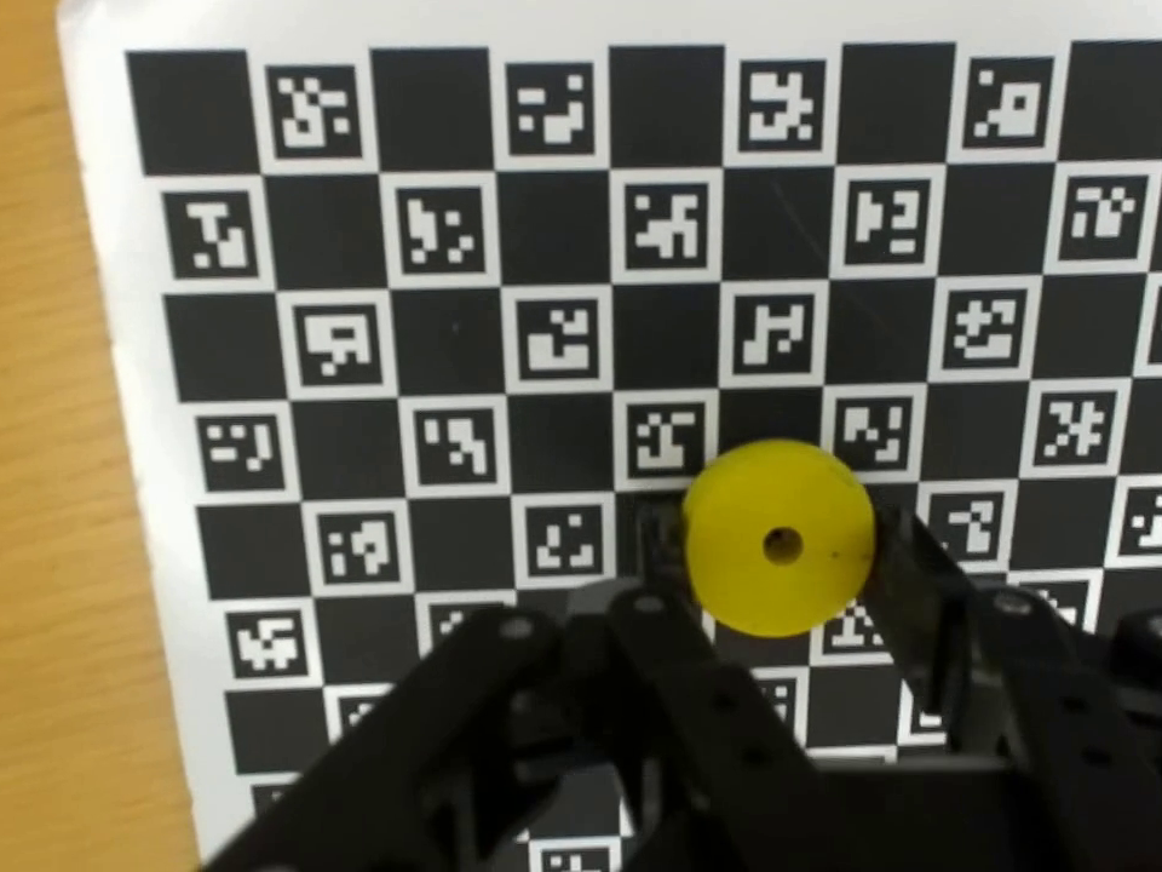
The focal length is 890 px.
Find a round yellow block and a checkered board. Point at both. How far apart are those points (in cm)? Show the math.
Round yellow block: pixel (777, 506), depth ≈ 15.8 cm
Checkered board: pixel (530, 250), depth ≈ 15.8 cm
Difference in the image plane ≈ 6.3 cm
Depth difference = 15.8 - 15.8 = 0.0 cm
Straight-line distance = sqrt(difference in the image plane^2 + depth difference^2) = sqrt(6.3^2 + 0.0^2) = 6.3 cm
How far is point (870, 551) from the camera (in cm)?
16.0
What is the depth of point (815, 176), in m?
0.158
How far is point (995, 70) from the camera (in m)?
0.153
